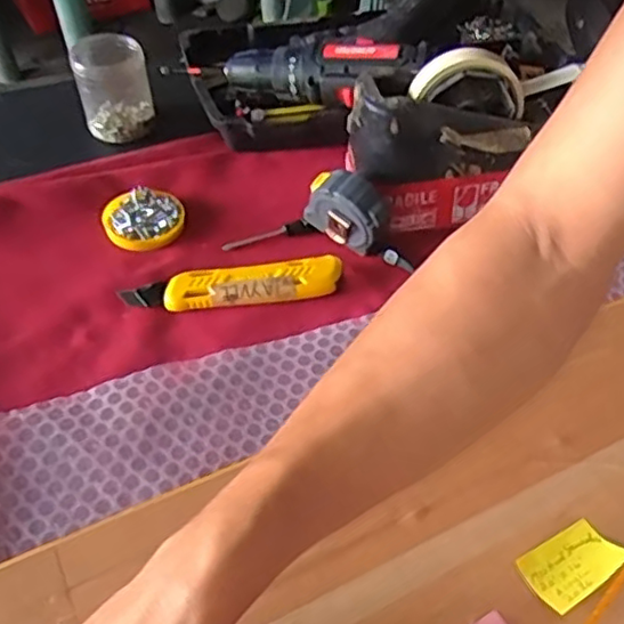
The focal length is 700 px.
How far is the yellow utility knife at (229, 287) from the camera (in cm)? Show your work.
Edge pixels: (123, 301), (342, 274)
Actual span across the view ≈ 16.1 cm
Span in pixels = √((342 - 123)² + (301 - 274)²) = 221 px
Distance = focal length · actual span / span in pixels = 700 · 16.1 / 221 = 51.0 cm
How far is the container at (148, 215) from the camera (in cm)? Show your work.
Edge pixels: (100, 218), (186, 218)
Actual span across the view ≈ 6.7 cm
Span in pixels = 186 - 100 = 86 px
Distance = focal length · actual span / span in pixels = 700 · 6.7 / 86 = 54.5 cm
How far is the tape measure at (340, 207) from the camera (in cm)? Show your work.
Edge pixels: (309, 195), (386, 233)
Actual span across the view ≈ 6.6 cm
Span in pixels = √((386 - 309)² + (233 - 195)²) = 86 px
Distance = focal length · actual span / span in pixels = 700 · 6.6 / 86 = 53.7 cm
